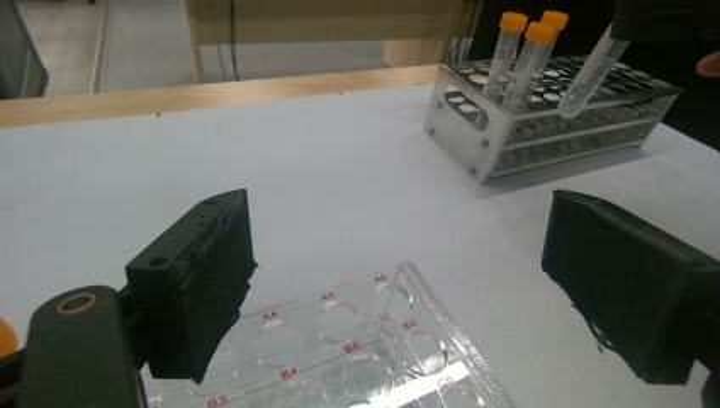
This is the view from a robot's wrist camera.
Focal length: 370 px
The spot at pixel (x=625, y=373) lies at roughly 22 cm from the camera.
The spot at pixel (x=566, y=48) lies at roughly 124 cm from the camera.
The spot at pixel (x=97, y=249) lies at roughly 24 cm from the camera.
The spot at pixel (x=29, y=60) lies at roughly 144 cm from the camera.
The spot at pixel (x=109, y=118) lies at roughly 35 cm from the camera.
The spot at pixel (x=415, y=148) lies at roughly 37 cm from the camera.
